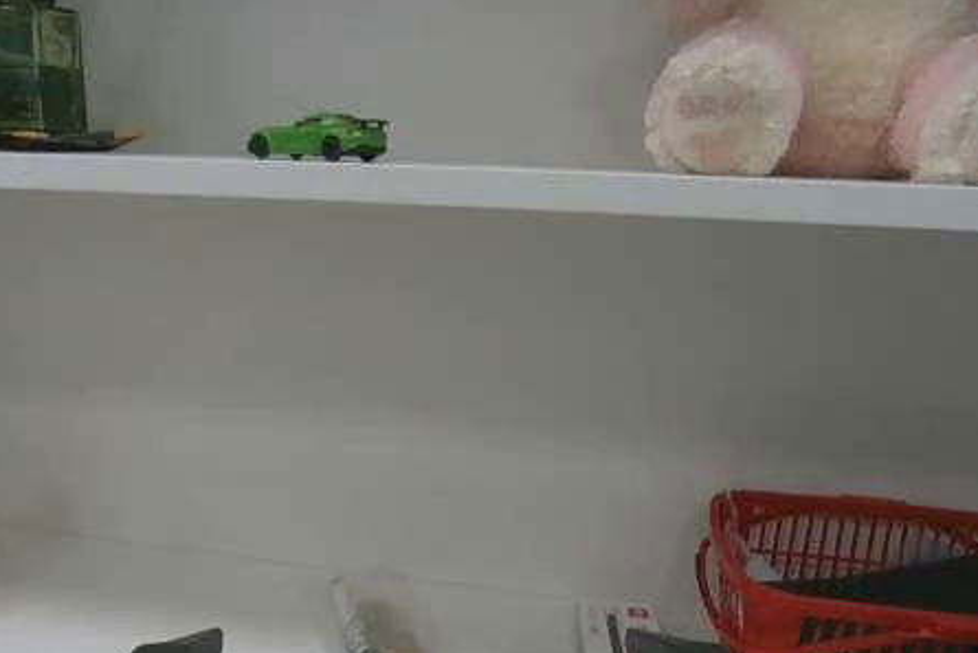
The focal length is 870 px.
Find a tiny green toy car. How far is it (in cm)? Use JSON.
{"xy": [317, 137], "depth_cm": 46.4}
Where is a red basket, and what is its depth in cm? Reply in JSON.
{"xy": [860, 577], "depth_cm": 63.0}
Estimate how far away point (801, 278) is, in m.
0.606
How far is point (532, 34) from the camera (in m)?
0.595
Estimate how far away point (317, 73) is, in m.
0.635
